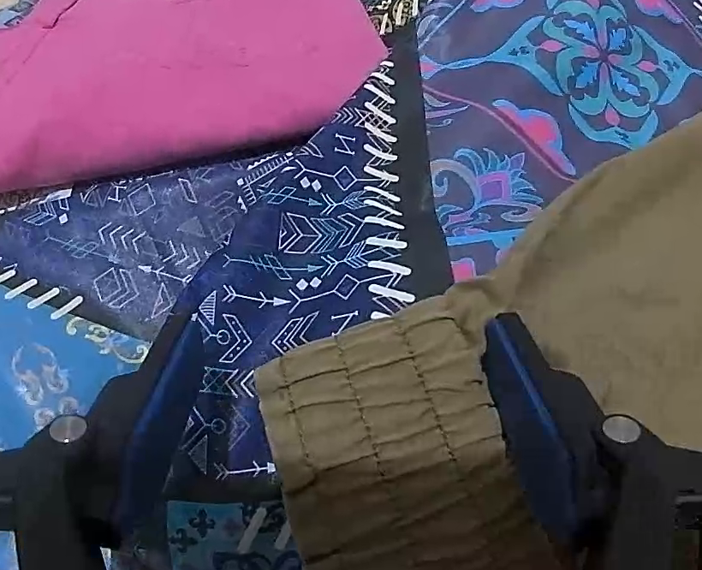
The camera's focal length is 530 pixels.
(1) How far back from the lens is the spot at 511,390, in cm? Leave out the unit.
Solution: 9.8
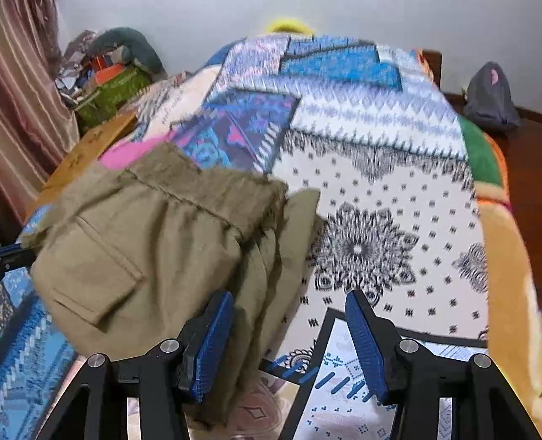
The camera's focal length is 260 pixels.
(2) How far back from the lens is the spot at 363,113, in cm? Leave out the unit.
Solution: 30.6
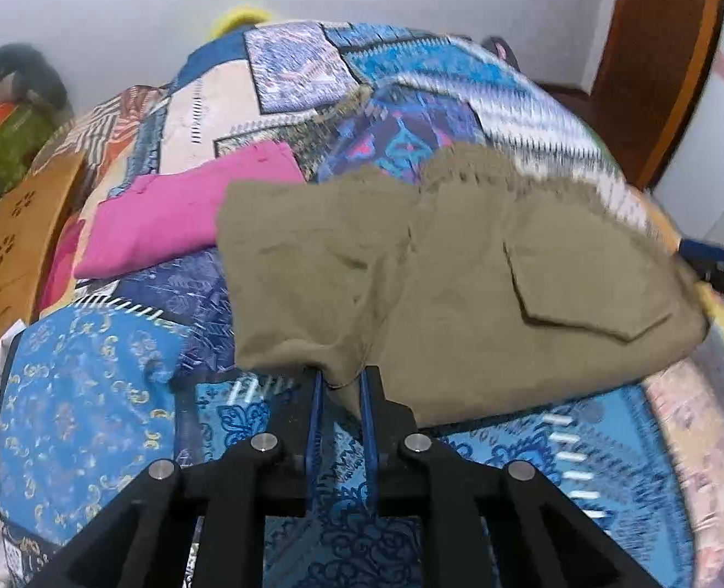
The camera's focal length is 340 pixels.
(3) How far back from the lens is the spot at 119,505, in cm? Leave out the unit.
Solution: 4.5
